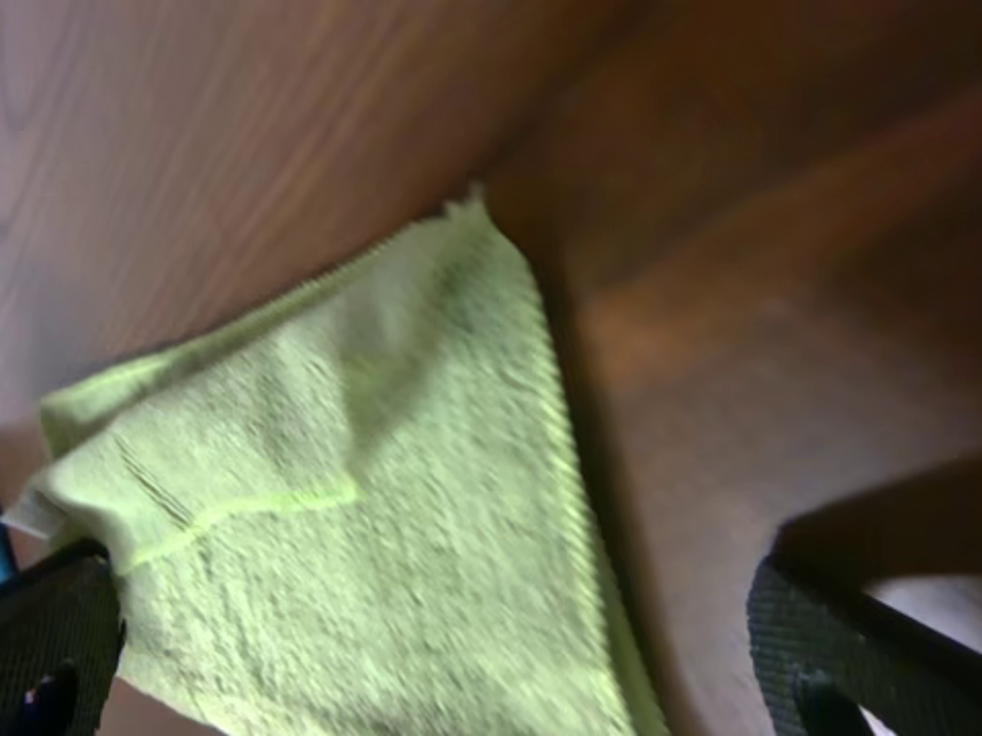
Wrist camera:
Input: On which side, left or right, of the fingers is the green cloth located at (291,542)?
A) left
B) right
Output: A)
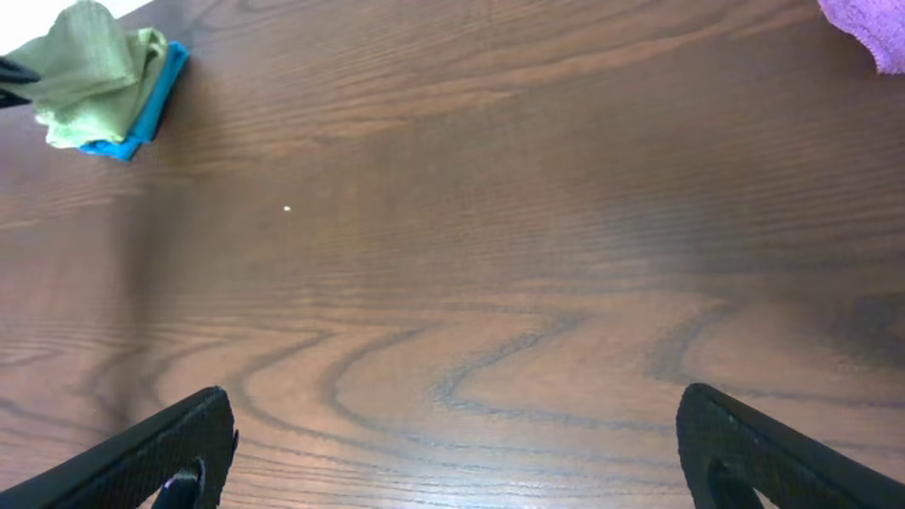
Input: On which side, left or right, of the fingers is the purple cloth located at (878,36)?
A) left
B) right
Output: B)
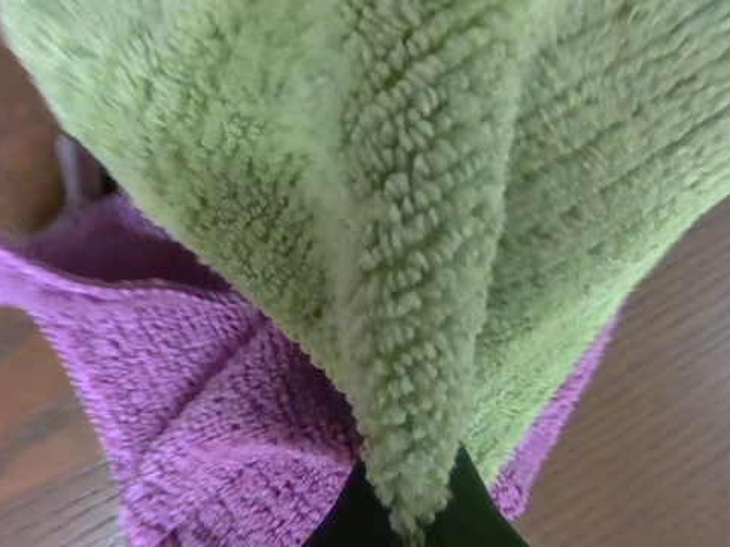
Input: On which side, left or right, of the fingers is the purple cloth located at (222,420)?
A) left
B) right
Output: A)
